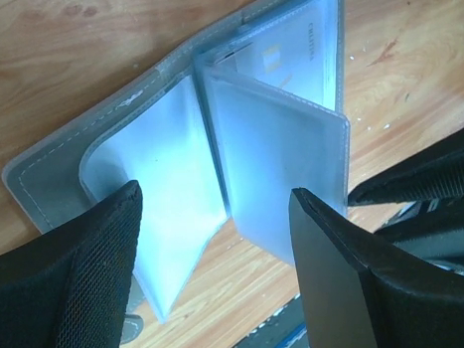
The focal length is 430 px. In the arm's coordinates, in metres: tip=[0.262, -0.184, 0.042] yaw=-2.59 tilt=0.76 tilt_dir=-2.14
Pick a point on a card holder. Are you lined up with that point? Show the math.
Card holder: pixel (224, 128)
Spot straight below the gripper: (170, 154)
Error right in the image: about 0.019 m
Error up in the image: about 0.008 m
Image right, in the arm's axes = (cos(yaw), sin(yaw)) = (cos(-2.59), sin(-2.59)) = (-0.852, -0.524)
Image up, in the arm's axes = (-sin(yaw), cos(yaw)) = (0.524, -0.852)
Move = error right * image right + error up * image up = 0.019 * (-0.852, -0.524) + 0.008 * (0.524, -0.852) = (-0.012, -0.017) m
Goal = tip + move = (0.262, -0.184) + (-0.012, -0.017) = (0.250, -0.201) m
Length of the move = sqrt((-0.012)^2 + (-0.017)^2) = 0.021 m
Lined up (within 0.02 m)? 0.021 >= 0.02, so no
